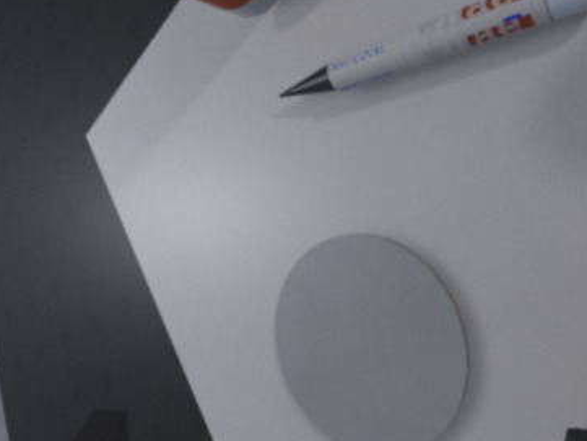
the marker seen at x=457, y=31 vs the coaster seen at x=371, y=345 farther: The coaster.
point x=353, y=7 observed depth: 251 millimeters.
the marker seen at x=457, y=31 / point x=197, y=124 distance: 169 millimeters.
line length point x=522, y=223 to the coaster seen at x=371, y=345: 86 millimeters.
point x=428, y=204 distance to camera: 231 millimeters.
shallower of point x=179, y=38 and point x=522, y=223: Point x=522, y=223.
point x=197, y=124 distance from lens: 320 millimeters.
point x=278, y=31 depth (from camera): 279 millimeters.
